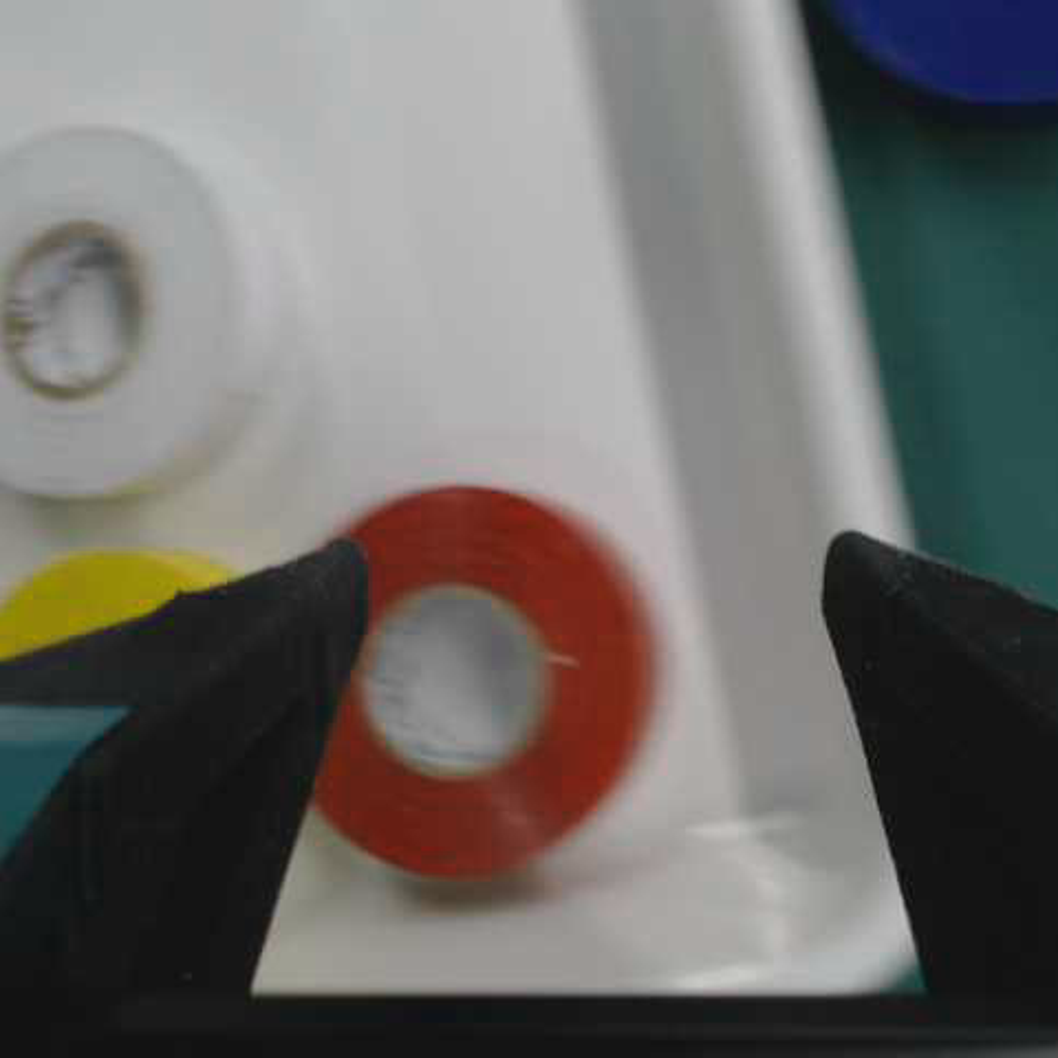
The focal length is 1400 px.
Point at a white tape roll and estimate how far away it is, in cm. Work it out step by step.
Location: (109, 307)
Endpoints: (109, 128), (109, 492)
Apparent span = 492 - 128 = 364 px
Actual span ≈ 7.3 cm
Distance from the camera = focal length * actual span / apparent span = 1400 * 7.3 / 364 = 28.1 cm
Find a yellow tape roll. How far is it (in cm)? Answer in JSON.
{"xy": [93, 589], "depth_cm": 28.6}
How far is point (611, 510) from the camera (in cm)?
27.6
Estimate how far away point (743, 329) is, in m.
0.264
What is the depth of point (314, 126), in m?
0.296
